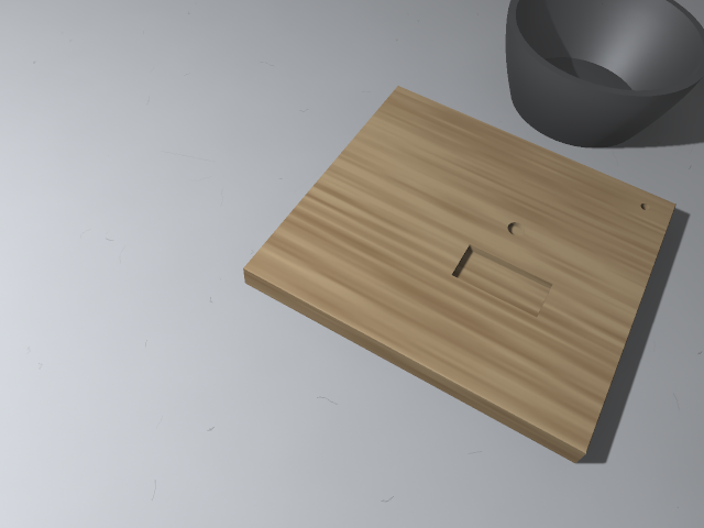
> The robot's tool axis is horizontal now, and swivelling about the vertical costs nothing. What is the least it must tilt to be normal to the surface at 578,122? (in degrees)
18°
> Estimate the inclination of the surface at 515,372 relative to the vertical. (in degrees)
90°
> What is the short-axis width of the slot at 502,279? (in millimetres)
22 mm
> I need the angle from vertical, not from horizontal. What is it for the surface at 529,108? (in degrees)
20°
